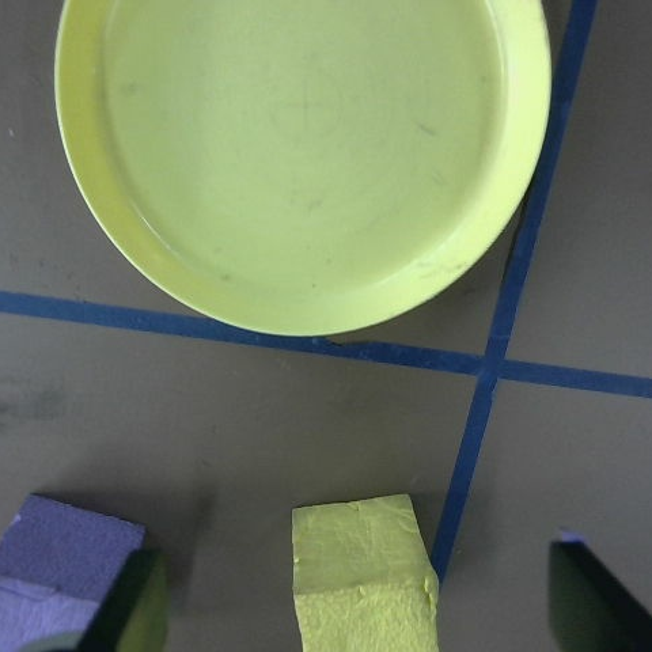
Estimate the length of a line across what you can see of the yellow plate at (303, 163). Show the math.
True span ≈ 17.9 cm
Edges: (72, 167), (533, 167)
Span in the image = 533 - 72 = 461 px
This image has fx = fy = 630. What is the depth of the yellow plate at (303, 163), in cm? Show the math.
Depth = focal length × true span / span in the image = 630 × 17.9 / 461 = 24.5 cm
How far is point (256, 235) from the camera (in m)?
0.267
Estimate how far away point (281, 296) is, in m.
0.270
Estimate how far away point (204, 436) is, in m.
0.296
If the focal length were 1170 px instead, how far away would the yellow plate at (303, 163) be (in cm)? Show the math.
Depth = focal length × true span / span in the image = 1170 × 17.9 / 461 = 45.4 cm
